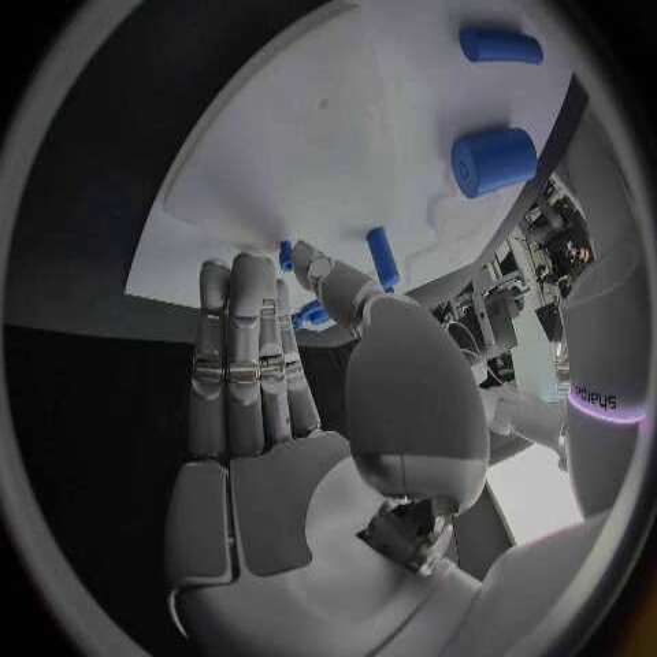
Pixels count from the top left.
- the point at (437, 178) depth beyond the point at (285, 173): 1.0 inches.
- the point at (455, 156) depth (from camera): 3.4 inches.
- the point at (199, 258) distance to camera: 4.9 inches.
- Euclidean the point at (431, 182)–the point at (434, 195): 0.7 inches.
